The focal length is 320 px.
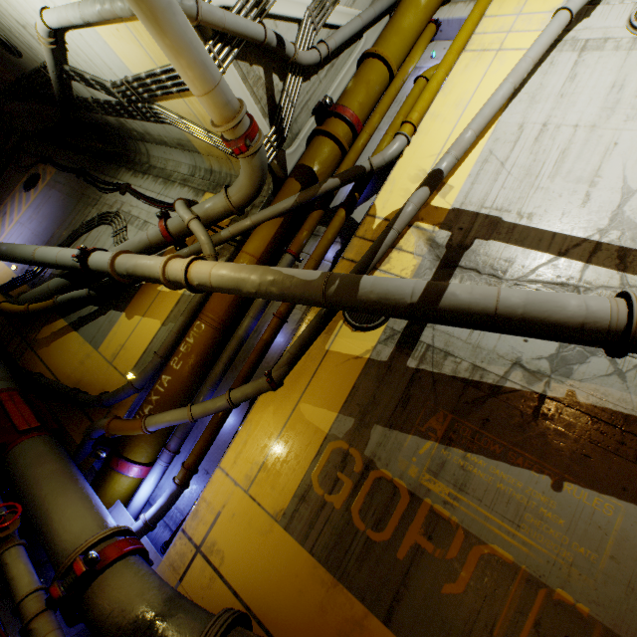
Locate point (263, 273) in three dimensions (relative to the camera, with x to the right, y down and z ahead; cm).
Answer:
(-79, -65, 458)

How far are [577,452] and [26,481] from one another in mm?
7415

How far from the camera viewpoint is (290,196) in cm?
636

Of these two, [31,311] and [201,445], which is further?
[31,311]

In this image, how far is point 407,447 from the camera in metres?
4.21

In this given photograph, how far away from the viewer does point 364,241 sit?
5613mm

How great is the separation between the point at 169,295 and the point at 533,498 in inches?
279

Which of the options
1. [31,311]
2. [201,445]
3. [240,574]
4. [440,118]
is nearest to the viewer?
[240,574]

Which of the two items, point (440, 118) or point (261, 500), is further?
point (440, 118)

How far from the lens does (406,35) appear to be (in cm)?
694

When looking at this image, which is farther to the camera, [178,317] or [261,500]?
[178,317]

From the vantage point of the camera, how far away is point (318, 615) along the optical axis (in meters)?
3.90

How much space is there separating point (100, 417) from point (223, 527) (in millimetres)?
3618

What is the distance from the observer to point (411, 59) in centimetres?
692

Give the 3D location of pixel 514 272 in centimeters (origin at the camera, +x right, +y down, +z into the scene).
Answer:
(277, -66, 451)

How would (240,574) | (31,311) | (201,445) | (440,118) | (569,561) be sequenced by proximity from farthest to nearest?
(31,311), (440,118), (201,445), (240,574), (569,561)

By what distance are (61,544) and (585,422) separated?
6.62m

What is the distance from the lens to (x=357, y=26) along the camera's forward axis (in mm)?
6496

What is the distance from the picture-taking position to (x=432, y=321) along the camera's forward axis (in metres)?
3.68

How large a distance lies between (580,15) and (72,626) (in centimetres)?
1194

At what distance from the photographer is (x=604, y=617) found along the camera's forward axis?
3066 mm

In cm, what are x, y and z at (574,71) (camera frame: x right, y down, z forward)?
(427, -412, 530)

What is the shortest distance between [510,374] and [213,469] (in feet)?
16.3
